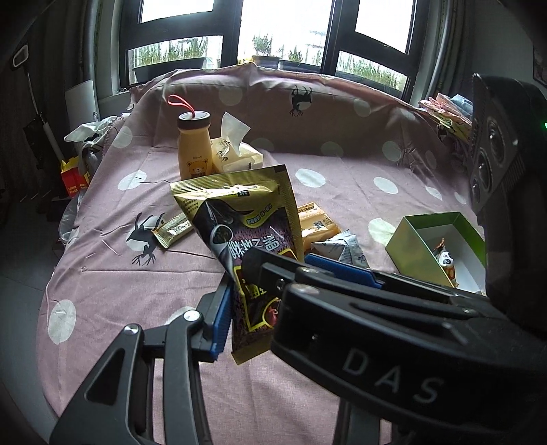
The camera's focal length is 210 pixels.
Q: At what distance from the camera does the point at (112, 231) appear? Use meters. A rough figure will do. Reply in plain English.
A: 0.26 m.
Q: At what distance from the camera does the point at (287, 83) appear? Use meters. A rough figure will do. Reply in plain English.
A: 0.51 m.
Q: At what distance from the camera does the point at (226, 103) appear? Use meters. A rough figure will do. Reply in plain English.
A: 0.49 m.
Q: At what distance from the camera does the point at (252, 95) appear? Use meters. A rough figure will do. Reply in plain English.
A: 0.49 m.
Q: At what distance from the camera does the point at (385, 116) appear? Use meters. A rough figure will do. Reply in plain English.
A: 0.55 m.
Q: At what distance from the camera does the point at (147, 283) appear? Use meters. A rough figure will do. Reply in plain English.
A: 0.23 m.
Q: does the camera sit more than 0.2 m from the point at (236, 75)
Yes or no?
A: yes
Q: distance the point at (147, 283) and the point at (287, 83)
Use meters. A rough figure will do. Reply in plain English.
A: I'd say 0.59 m.
